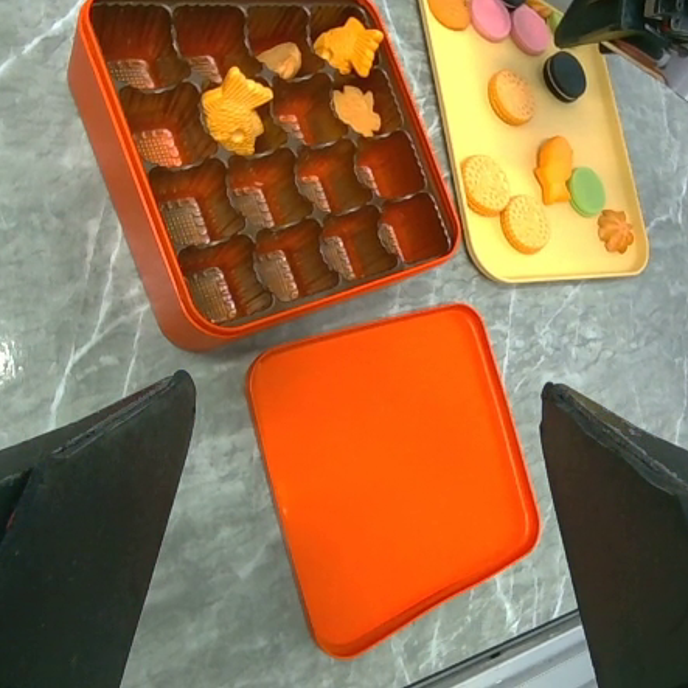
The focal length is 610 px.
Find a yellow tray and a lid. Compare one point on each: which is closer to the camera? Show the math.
Yellow tray: pixel (465, 59), depth ≈ 50.5 cm
Lid: pixel (407, 503), depth ≈ 39.5 cm
Depths: 39.5 < 50.5
Answer: lid
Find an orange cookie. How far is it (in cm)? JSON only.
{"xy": [510, 95], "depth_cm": 51.1}
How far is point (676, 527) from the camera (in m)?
0.08
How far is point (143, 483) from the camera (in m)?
0.12
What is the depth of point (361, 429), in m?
0.39
